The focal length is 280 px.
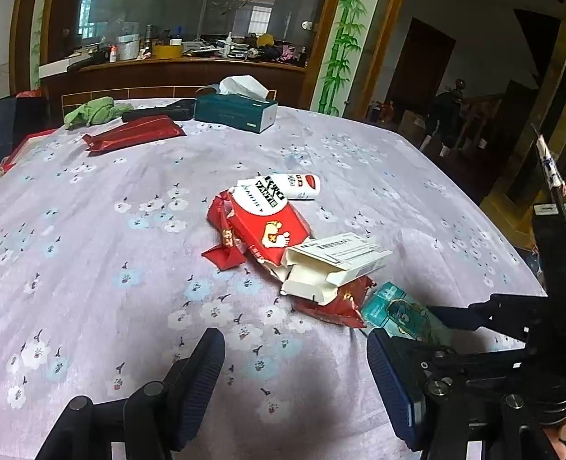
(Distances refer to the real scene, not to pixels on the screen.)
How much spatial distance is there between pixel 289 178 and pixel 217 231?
107mm

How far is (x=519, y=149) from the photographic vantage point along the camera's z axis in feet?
4.828

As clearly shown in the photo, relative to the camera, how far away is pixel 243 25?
3.029ft

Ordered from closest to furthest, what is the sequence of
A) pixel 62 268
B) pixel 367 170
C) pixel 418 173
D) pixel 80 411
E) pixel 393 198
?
pixel 80 411 < pixel 62 268 < pixel 393 198 < pixel 367 170 < pixel 418 173

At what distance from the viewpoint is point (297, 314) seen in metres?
0.206

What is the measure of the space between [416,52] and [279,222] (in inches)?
202.57

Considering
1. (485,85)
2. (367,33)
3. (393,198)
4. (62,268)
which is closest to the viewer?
(62,268)

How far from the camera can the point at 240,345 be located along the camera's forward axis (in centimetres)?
17.7

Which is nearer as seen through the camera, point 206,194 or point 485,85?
point 206,194

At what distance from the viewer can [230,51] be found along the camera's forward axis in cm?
91.0

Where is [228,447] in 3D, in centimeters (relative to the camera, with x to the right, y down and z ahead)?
(-3.3, 12.2, 12.0)

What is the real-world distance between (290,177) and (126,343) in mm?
240

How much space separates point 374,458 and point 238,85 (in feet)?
1.927

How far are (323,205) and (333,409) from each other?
0.238m

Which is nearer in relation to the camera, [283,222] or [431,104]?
[283,222]

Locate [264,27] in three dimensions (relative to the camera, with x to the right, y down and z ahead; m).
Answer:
(-0.090, -0.862, 0.943)

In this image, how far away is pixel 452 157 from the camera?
283.0 cm

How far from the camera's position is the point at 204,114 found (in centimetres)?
50.4

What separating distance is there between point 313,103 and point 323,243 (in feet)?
3.859

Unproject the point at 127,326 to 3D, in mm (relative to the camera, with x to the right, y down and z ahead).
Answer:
(-113, 66, 168)

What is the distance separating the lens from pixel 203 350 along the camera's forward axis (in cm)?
9.5

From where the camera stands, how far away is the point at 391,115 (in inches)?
162.14
